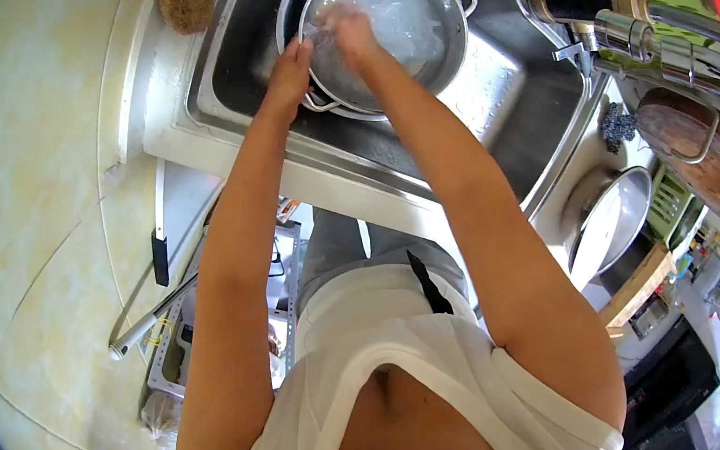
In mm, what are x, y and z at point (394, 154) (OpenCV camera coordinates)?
(58, -117, 466)

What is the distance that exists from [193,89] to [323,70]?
0.685 feet

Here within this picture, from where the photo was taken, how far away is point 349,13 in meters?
0.33

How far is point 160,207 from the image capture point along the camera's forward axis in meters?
0.44

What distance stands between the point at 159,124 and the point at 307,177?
0.785 feet

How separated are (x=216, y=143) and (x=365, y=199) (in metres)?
0.23

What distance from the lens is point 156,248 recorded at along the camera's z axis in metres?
0.49

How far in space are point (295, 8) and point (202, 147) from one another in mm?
268

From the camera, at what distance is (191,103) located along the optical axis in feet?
1.05

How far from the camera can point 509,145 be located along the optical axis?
0.57 m

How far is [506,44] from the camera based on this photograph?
0.44 metres

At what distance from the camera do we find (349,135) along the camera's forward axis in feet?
1.63

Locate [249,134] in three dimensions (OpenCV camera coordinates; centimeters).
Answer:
(-13.5, -10.8, 31.7)

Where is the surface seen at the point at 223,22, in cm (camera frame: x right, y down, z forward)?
(-18.1, -25.6, 26.9)

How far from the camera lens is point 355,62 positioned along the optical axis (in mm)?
347

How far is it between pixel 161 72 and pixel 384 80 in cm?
30.8

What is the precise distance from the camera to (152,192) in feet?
1.35

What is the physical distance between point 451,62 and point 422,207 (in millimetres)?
247
